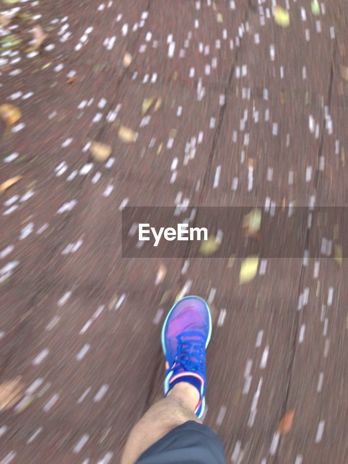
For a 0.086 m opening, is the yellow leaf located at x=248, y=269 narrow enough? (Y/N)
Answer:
Y
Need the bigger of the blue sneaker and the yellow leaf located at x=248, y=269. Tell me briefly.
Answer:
The blue sneaker, at its longest.
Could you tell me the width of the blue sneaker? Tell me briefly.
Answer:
Around 0.10 m, I'd say.
